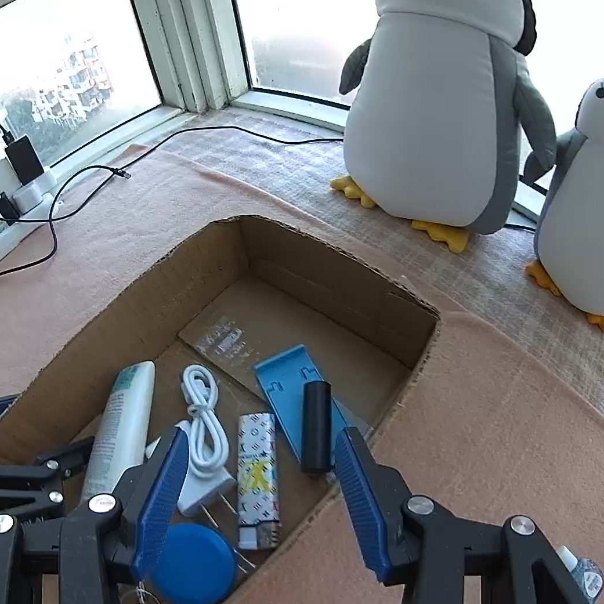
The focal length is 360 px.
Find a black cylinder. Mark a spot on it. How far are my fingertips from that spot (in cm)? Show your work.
Where the fingertips would meet: pixel (263, 441), depth ≈ 12.9 cm
Black cylinder: pixel (315, 425), depth ≈ 19.4 cm
Forward = object depth - fingertip depth = 19.4 - 12.9 = 6.5 cm
Right of the fingertips ≈ 3.0 cm
Down from the fingertips ≈ 0.9 cm
Total distance = √(forward² + right² + down²) = √(6.5² + 3.0² + 0.9²) = 7.2 cm
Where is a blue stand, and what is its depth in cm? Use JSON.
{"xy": [285, 399], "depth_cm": 21.7}
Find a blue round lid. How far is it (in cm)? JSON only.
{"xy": [192, 567], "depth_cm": 16.1}
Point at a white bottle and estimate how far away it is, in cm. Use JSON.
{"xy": [123, 422], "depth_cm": 19.3}
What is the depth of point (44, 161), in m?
0.442
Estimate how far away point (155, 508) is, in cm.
8.0
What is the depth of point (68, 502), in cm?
20.5
